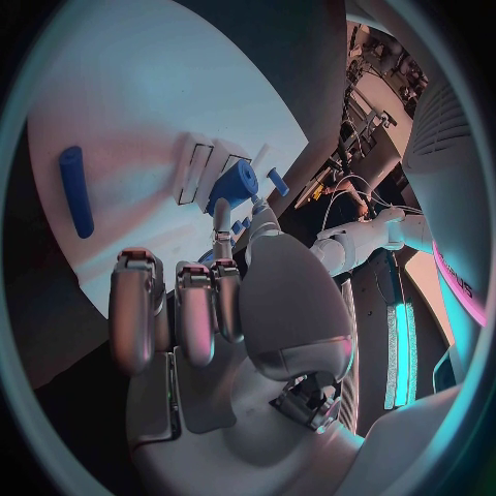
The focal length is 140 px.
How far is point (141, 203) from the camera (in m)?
0.100
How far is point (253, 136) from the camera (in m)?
0.144
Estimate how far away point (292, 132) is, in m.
0.192
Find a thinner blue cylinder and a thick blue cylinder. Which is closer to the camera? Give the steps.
Thinner blue cylinder: at (281, 186), depth ≈ 22.1 cm
Thick blue cylinder: at (240, 183), depth ≈ 12.1 cm
Depths: 12.1 < 22.1
Closer: thick blue cylinder
